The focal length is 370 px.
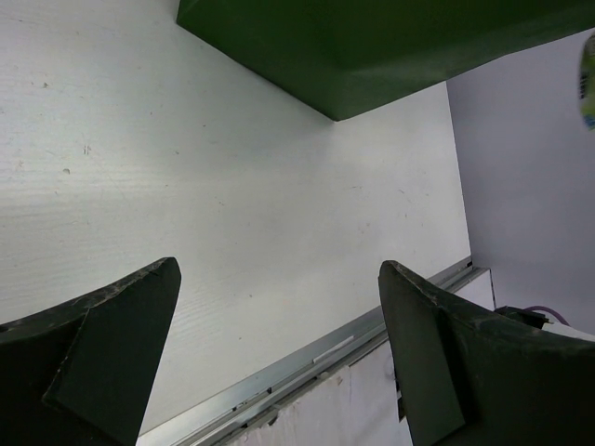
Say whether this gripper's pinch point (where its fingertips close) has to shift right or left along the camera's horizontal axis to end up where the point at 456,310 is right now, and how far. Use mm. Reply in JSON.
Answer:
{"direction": "right", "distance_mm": 46}

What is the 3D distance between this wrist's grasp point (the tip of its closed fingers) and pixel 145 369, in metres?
0.060

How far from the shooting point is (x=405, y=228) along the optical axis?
0.534m

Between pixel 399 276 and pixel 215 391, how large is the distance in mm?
234

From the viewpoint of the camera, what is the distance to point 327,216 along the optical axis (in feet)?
1.355

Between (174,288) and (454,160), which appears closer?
(174,288)

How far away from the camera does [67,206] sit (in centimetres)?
23.3

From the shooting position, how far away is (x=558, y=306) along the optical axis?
676 mm

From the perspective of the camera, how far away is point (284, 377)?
357 millimetres

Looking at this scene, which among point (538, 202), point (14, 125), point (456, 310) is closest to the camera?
point (456, 310)

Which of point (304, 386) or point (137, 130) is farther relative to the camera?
point (304, 386)

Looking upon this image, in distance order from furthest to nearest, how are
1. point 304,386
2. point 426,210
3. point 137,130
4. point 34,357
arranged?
point 426,210, point 304,386, point 137,130, point 34,357

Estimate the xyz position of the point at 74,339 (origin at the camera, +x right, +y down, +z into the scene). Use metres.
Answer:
(-0.048, 0.025, 0.080)

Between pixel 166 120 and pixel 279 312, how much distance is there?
0.199 meters

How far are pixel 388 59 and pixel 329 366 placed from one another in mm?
308

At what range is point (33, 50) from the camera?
227 millimetres

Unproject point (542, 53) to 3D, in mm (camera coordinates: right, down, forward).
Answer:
(437, -300, 626)

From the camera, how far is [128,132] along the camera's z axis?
10.40 inches

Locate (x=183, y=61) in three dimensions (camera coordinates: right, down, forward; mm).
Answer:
(-88, -137, 300)

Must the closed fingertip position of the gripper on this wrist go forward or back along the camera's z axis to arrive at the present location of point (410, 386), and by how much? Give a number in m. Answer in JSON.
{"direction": "back", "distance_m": 0.040}

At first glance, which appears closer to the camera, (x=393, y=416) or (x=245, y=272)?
(x=245, y=272)

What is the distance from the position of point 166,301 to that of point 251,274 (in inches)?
7.73

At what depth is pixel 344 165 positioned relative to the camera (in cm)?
44.3

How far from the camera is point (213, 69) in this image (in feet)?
1.050

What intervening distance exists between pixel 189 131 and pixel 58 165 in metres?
0.102

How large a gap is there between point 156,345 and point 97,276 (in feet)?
0.467

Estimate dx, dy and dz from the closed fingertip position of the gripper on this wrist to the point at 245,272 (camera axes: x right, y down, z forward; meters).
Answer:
(-0.035, 0.025, 0.179)
